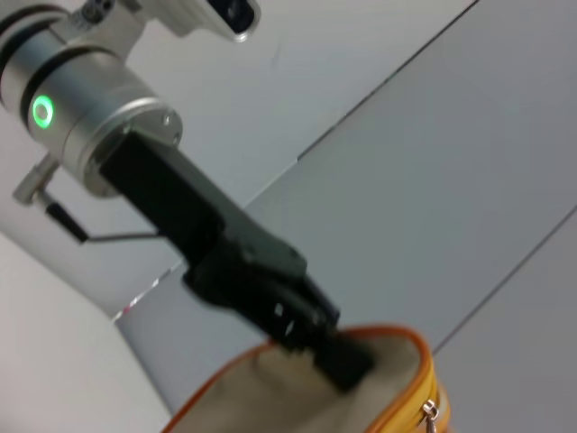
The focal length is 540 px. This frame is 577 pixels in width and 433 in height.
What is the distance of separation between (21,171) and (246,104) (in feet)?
1.033

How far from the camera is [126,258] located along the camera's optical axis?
0.850 meters

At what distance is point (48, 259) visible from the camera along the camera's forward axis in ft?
2.579

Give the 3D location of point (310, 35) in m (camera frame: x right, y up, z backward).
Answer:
(0.023, 0.263, -0.793)

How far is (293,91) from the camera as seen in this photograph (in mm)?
826

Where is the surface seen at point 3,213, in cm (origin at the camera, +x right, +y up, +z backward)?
(-38.0, 0.6, -72.0)

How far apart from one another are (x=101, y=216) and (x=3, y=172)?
0.468 ft

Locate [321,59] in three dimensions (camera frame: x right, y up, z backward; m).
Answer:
(0.040, 0.237, -0.818)

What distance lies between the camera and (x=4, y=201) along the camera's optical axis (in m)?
0.712

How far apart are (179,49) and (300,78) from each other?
188 mm

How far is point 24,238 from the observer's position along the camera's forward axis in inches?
29.63

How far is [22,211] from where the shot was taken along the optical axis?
73.2 cm

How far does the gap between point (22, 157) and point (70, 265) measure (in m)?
0.185

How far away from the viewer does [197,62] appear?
74.0 cm

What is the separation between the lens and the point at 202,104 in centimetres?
77.1

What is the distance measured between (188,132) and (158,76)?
0.091 metres

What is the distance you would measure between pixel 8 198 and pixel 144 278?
0.248m

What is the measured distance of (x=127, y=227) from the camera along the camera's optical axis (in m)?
0.821
